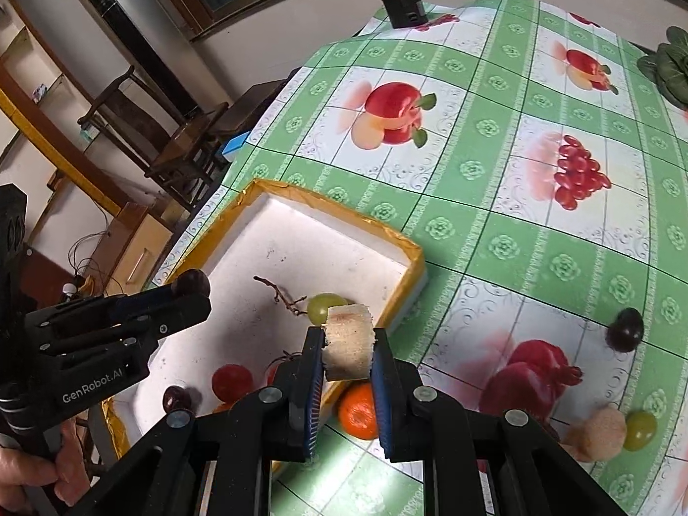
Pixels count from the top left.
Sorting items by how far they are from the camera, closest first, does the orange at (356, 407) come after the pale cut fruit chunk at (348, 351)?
yes

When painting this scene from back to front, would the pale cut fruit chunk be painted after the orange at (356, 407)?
yes

